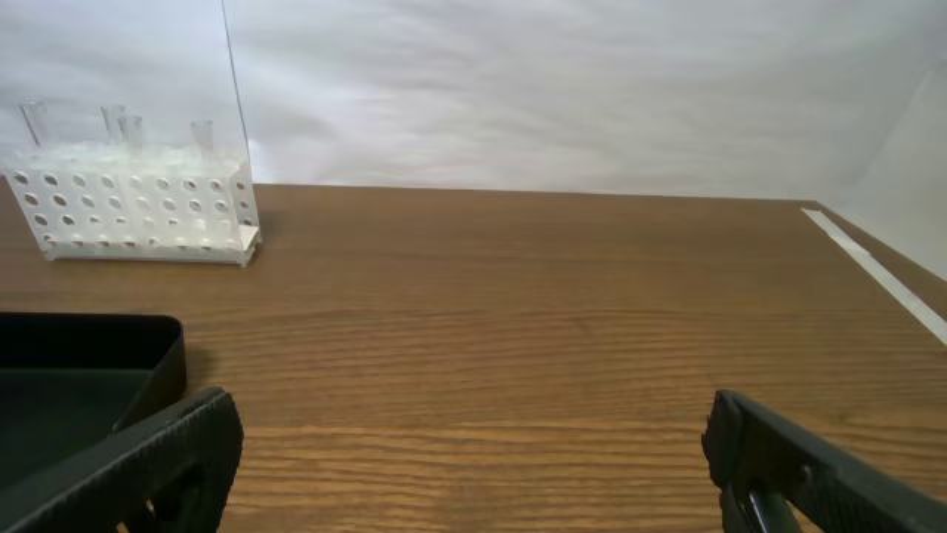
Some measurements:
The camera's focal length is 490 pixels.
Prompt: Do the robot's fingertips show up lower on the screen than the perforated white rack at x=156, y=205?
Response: Yes.

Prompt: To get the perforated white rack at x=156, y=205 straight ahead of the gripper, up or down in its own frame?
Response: Down.

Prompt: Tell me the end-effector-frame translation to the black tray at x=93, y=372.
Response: 10.4 inches left, then 5.7 inches down, then 7.1 inches forward.

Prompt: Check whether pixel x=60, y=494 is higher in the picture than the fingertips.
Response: No.

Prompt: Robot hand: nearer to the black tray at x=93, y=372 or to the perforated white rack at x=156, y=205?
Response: The black tray.

